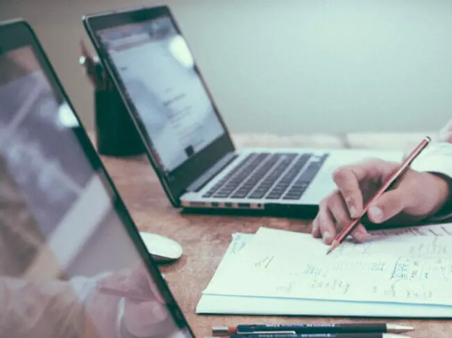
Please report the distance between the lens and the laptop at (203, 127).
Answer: 109.2 centimeters
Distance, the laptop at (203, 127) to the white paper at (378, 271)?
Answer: 39.1 centimeters
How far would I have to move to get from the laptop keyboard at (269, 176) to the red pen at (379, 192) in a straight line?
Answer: 18.7 centimeters
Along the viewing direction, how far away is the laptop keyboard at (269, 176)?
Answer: 102.3 centimeters
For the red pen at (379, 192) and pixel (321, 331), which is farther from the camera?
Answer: The red pen at (379, 192)
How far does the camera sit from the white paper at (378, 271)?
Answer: 78.3 centimeters
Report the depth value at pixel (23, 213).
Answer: 58.4 centimeters
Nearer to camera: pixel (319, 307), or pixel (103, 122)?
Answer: Pixel (319, 307)
